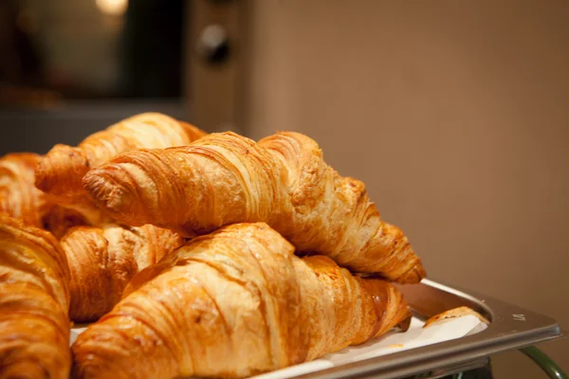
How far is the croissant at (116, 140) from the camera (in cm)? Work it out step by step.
Opposite edges: (35, 185), (205, 134)
Actual span ≈ 8.2 cm
Span in pixels = √((205 − 35)² + (185 − 134)²) = 177 px
Focal length ≈ 1050 px
Distance from the camera = focal length × actual span / span in pixels = 1050 × 8.2 / 177 = 48.6 cm
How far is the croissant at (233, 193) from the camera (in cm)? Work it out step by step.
Opposite edges: (83, 182), (415, 252)
Actual span ≈ 13.9 cm
Span in pixels = √((415 − 83)² + (252 − 182)²) = 339 px
Distance from the camera = focal length × actual span / span in pixels = 1050 × 13.9 / 339 = 43.1 cm
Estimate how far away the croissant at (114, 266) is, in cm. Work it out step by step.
Opposite edges: (59, 241), (182, 241)
Actual span ≈ 5.3 cm
Span in pixels = 182 − 59 = 123 px
Distance from the camera = focal length × actual span / span in pixels = 1050 × 5.3 / 123 = 45.2 cm
